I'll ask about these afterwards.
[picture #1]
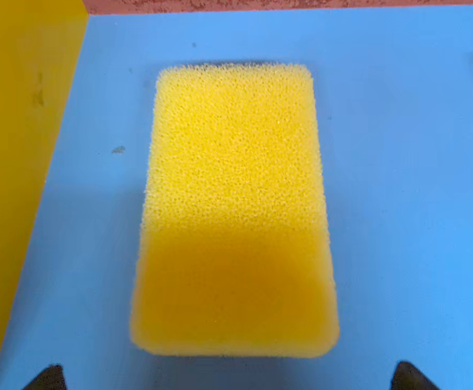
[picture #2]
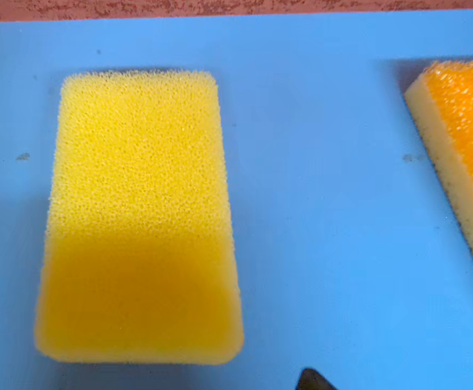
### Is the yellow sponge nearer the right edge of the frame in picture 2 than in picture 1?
No

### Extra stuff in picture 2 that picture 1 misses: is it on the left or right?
Right

